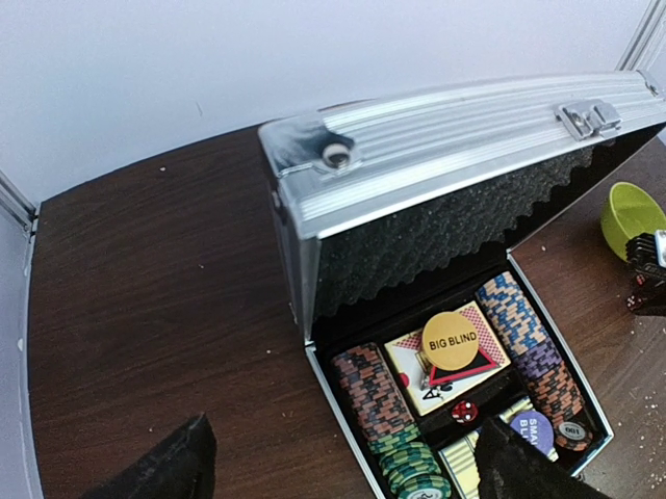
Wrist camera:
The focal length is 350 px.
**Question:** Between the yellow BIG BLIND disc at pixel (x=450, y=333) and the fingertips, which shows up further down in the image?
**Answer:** The fingertips

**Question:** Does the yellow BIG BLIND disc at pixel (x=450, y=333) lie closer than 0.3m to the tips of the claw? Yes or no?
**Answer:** Yes

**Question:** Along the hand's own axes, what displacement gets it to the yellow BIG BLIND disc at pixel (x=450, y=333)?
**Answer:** Right by 0.082m, down by 0.074m and forward by 0.153m

